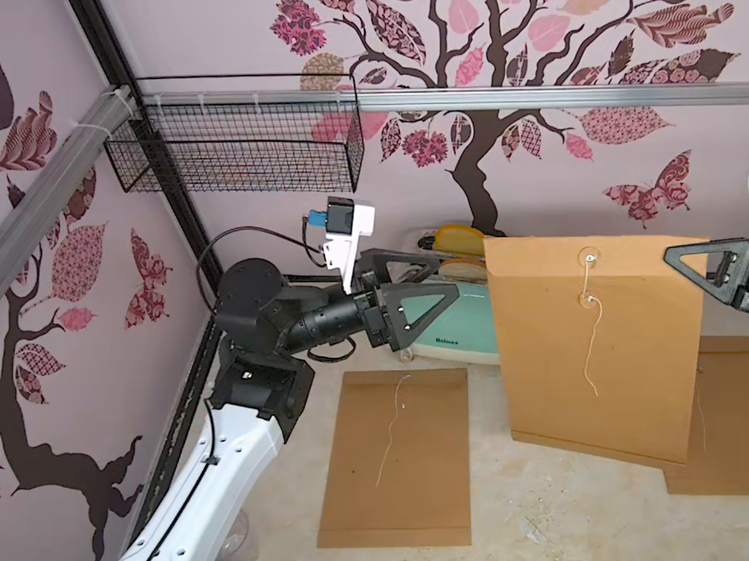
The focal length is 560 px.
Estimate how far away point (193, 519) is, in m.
0.45
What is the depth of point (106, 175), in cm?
85.5
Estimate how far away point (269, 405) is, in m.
0.52
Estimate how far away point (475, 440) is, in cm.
100.0
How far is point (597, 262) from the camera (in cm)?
59.8
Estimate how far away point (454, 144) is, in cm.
104.2
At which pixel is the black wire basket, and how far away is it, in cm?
(301, 131), 95.1 cm
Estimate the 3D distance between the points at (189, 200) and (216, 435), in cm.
76.4
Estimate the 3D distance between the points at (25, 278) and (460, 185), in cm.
71.9
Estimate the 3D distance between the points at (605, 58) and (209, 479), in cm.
85.0
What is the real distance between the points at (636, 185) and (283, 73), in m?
0.68
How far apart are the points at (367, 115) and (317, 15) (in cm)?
17.2
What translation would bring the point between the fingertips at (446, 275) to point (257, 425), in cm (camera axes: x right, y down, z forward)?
-16.9, 14.6, -10.2
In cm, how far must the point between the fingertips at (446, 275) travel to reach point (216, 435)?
27.7
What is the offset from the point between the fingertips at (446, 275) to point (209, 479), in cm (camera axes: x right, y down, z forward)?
-19.5, 18.4, -14.0
